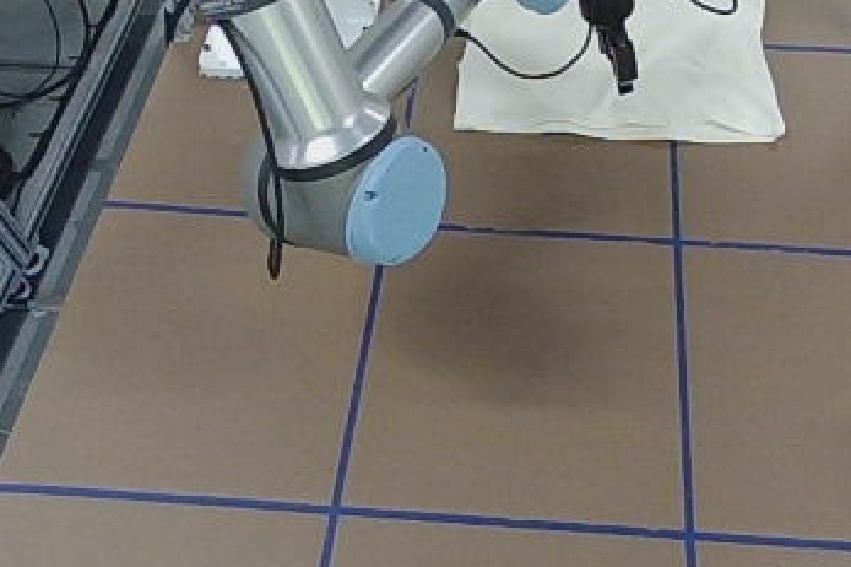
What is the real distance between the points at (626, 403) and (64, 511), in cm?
65.5
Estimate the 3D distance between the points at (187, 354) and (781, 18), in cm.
106.5
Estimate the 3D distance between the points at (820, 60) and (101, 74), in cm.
191.2
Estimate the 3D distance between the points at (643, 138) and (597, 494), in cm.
55.1
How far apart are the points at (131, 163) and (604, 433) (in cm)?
77.9
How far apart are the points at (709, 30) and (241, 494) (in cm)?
98.1
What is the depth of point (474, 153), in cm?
132.2
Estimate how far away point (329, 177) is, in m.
0.767
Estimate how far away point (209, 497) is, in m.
1.030
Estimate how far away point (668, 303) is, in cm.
118.3
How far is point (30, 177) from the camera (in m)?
2.209
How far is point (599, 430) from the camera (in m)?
1.077
